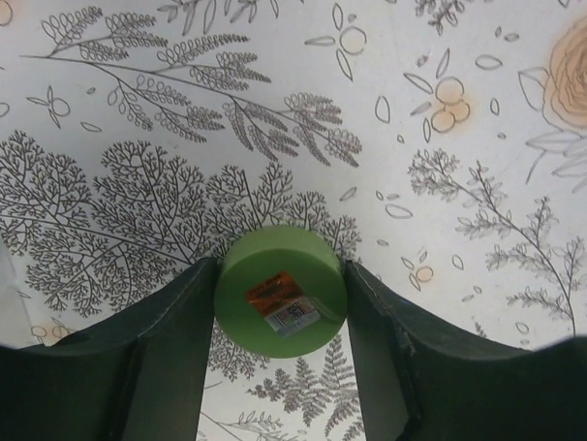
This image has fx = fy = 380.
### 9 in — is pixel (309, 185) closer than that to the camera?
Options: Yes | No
Yes

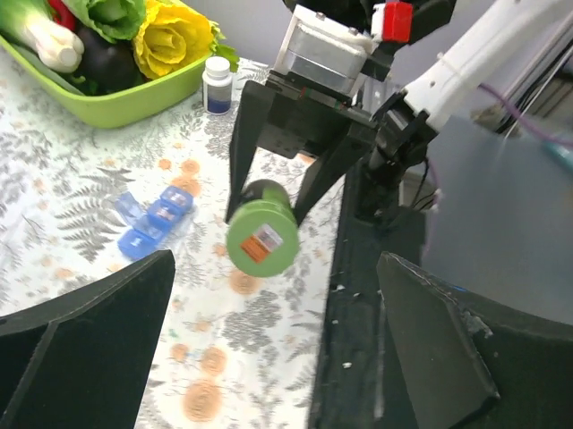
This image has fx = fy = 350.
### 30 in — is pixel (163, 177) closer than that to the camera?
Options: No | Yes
Yes

